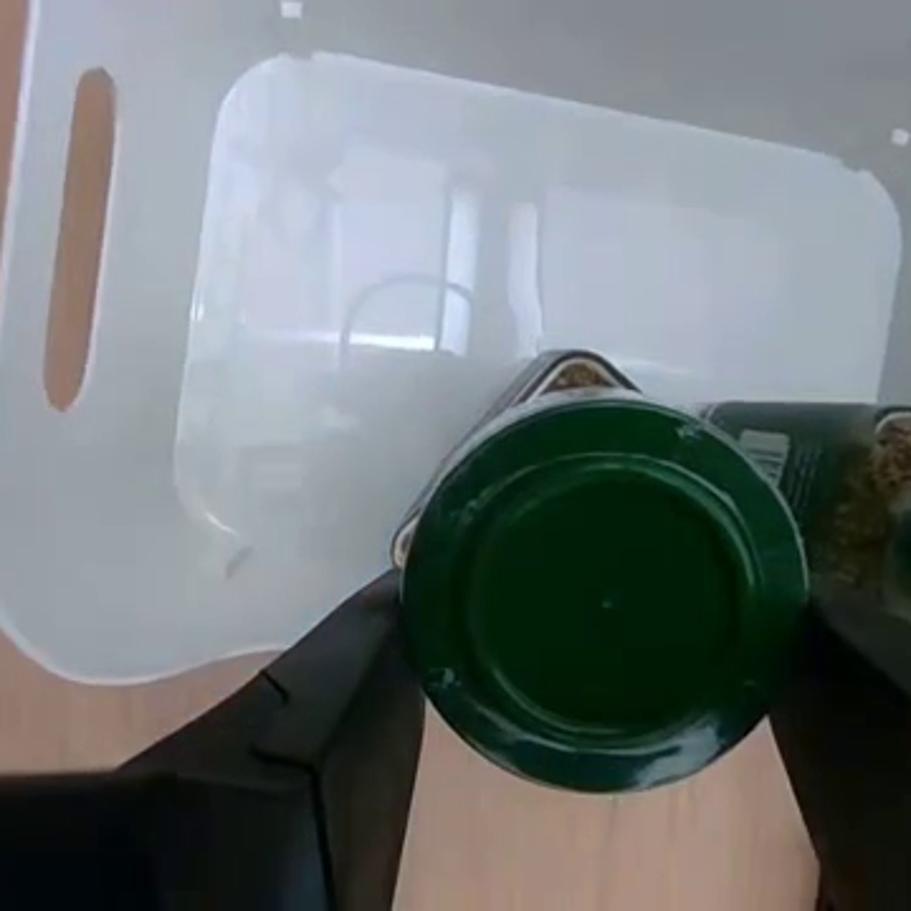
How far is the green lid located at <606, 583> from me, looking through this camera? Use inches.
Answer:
3.4 inches
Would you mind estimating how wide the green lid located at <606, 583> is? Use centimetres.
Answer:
4.2 centimetres
